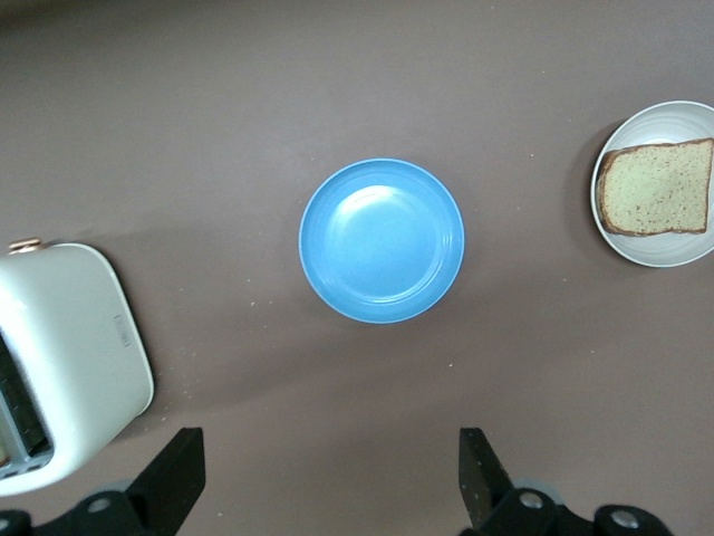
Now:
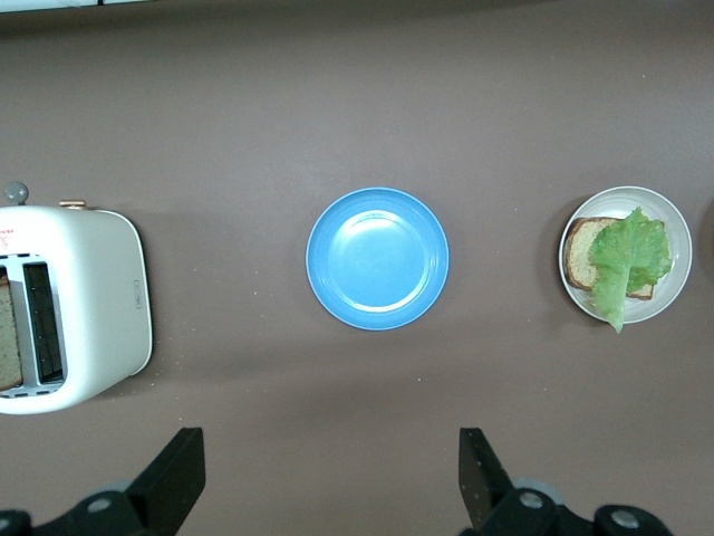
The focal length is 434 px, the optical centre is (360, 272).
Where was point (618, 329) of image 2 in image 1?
[671, 274]
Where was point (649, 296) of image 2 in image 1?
[703, 229]
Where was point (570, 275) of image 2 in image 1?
[607, 221]
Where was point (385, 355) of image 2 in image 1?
[408, 346]
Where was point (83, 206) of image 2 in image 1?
[37, 244]
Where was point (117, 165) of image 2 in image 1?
[69, 189]
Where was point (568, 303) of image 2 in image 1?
[608, 253]
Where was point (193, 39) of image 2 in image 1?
[119, 22]
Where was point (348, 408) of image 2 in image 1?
[378, 408]
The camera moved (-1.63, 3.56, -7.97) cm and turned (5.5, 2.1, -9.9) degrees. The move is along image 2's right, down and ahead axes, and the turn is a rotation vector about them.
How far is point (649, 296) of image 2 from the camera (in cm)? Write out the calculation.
Same point in image 1: (703, 229)
Lens distortion: small
With the camera's turn undone = (703, 229) rotated by (-5.5, -2.1, 9.9) degrees = (677, 328)
Shift in y = 328 - 296 = 32 px
Pixels from centre = 328 - 272 = 56 px
Depth = (focal length * move down - pixels from centre * move ahead) / shift = (434 * 3.56 - 56 * (-7.97)) / 32 = (1545.04 - (-446.32)) / 32 = 1991.36 / 32 = 62.2 cm
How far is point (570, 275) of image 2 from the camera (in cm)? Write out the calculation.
Same point in image 1: (607, 221)
Lens distortion: small
With the camera's turn undone = (607, 221) rotated by (-5.5, -2.1, 9.9) degrees = (587, 304)
Shift in y = 304 - 275 = 29 px
Pixels from centre = 304 - 272 = 32 px
Depth = (focal length * move down - pixels from centre * move ahead) / shift = (434 * 3.56 - 32 * (-7.97)) / 29 = (1545.04 - (-255.04)) / 29 = 1800.08 / 29 = 62.1 cm
